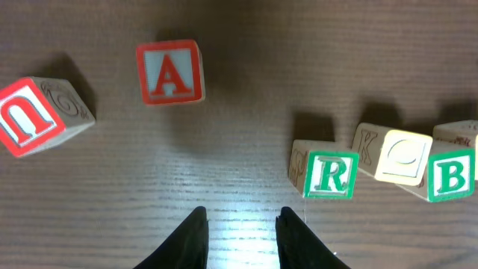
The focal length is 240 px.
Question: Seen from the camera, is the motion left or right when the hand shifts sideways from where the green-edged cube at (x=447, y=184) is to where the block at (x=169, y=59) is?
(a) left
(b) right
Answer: (a) left

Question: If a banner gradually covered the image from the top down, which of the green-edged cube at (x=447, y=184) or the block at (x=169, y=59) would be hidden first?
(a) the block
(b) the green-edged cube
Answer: (a) the block

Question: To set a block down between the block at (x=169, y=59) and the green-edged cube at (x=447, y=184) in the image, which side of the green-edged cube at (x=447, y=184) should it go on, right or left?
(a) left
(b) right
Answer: (a) left

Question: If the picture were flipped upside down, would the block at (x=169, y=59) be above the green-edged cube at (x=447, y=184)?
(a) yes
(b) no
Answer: (b) no

